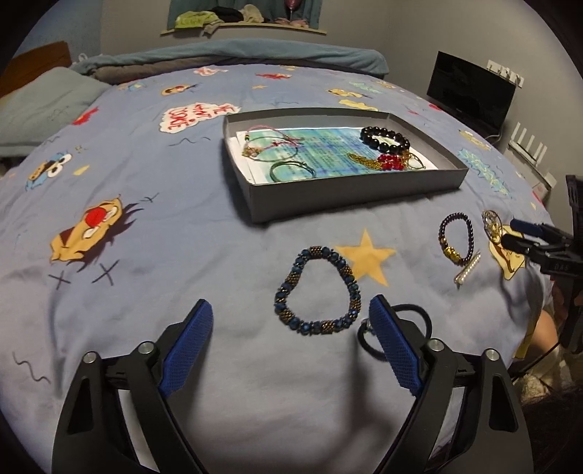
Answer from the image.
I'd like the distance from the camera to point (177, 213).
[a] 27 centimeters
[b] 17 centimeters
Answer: b
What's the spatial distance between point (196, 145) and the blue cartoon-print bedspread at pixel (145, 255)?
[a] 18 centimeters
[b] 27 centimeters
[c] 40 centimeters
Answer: a
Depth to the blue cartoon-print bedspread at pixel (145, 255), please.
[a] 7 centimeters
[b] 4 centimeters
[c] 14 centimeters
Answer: c
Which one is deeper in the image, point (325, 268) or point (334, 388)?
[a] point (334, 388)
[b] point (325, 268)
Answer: b
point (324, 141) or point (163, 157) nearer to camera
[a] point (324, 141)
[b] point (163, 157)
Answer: b
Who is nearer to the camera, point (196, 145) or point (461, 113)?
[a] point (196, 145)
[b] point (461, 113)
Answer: a
